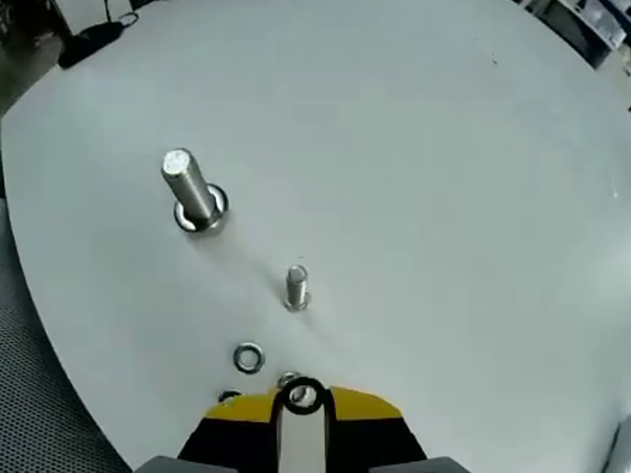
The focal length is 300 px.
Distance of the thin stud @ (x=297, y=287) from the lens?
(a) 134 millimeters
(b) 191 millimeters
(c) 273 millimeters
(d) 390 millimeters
a
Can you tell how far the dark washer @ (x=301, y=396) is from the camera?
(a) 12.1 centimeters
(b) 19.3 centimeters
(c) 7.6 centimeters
a
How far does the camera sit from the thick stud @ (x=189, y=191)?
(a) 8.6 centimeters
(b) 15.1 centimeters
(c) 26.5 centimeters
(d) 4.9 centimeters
b
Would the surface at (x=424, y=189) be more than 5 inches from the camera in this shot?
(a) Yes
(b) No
a
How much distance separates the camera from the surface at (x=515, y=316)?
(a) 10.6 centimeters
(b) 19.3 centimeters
b
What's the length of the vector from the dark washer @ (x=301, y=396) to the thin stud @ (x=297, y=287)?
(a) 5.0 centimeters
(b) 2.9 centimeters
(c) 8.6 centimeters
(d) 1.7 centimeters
a
